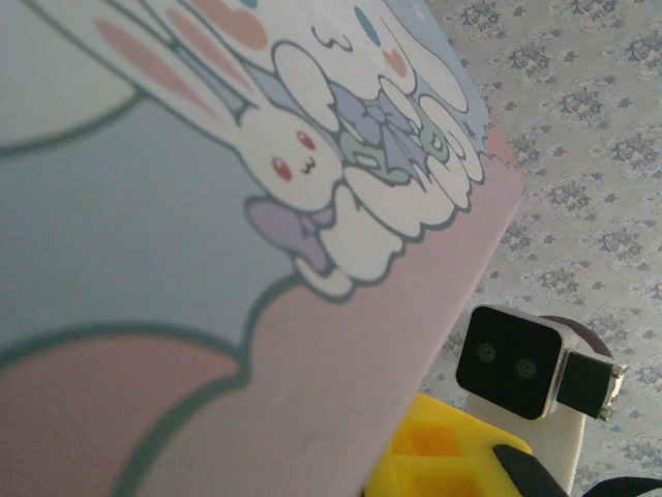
Q1. What depth does the camera see the point at (609,209) at?
A1. around 51.8 cm

Q2. What depth does the camera see the point at (506,397) at?
A2. around 17.7 cm

Q3. What depth does the camera see the point at (539,308) at?
A3. around 57.0 cm

Q4. What depth does the camera see the point at (555,354) at?
A4. around 16.9 cm

Q5. What depth does the camera see the point at (630,462) at?
A5. around 56.1 cm

Q6. What depth does the camera see the point at (350,128) at?
A6. around 7.6 cm

Q7. The point at (201,402): more than 3 cm from the lens or not?
A7. yes

Q8. distance the point at (555,354) and the point at (350,128)
A8. around 14.5 cm

